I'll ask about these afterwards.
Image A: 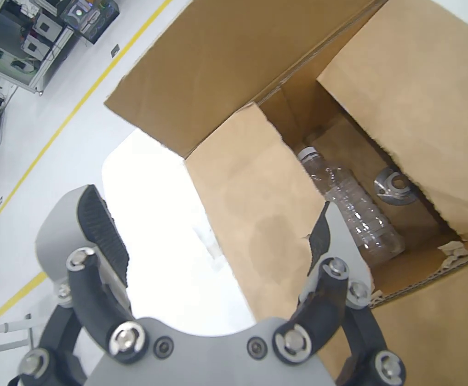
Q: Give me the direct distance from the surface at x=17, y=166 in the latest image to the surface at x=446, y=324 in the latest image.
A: Roughly 394.7 centimeters.
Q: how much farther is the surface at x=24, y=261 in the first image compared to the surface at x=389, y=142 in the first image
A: By about 178.9 centimeters.
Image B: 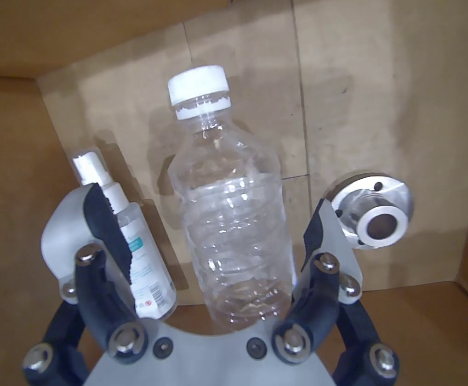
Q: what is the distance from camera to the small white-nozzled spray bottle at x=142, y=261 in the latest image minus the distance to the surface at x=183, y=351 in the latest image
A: Estimated 14.0 centimeters.
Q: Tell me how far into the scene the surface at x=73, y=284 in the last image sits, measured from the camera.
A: Roughly 7.4 centimeters.
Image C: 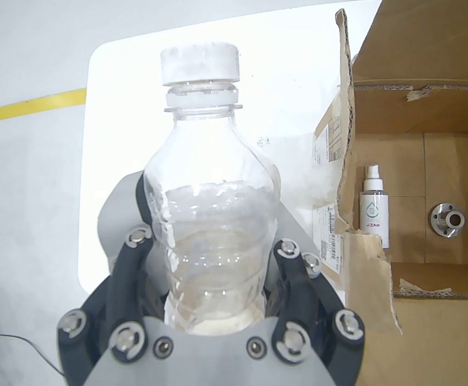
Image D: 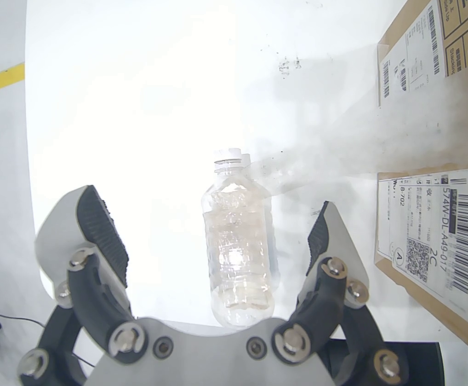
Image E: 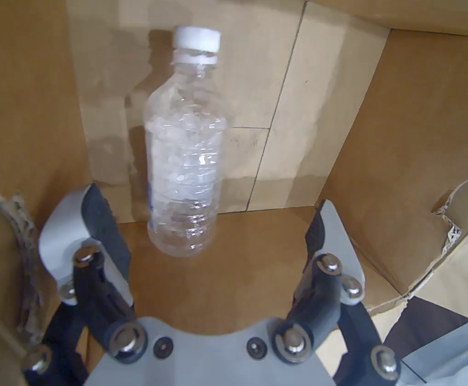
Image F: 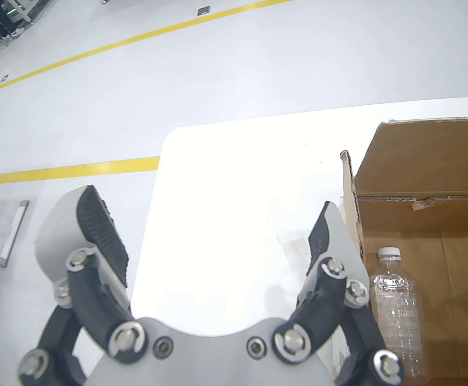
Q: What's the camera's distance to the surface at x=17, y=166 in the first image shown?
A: That's 259.4 centimeters.
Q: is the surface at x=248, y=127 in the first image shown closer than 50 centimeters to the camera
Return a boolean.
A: true
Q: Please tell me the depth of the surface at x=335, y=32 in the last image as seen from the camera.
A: Maybe 150.4 centimeters.
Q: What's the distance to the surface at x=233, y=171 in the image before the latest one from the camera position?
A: About 25.2 centimeters from the camera.
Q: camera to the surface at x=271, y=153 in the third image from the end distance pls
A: The depth is 25.7 centimeters.
